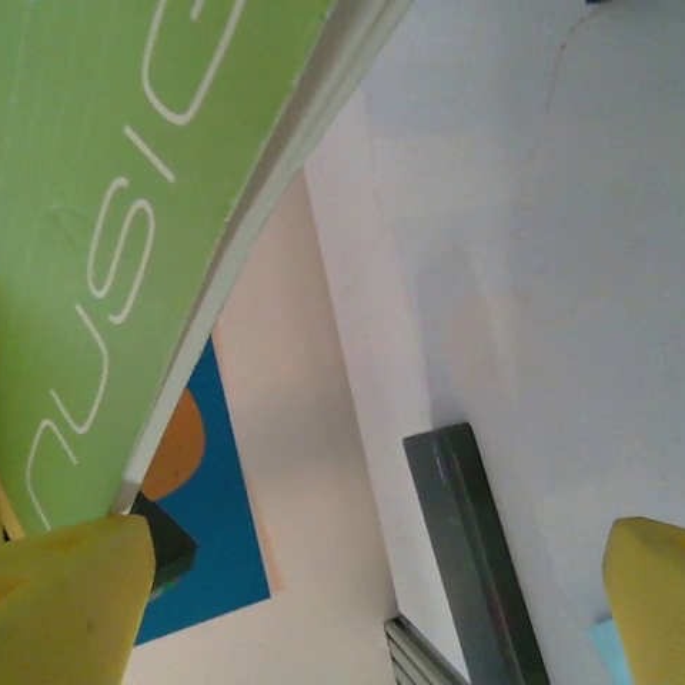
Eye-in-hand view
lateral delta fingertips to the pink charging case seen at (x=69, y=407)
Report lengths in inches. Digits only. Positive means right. not visible
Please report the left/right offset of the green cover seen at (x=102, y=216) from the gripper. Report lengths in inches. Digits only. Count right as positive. -1.5
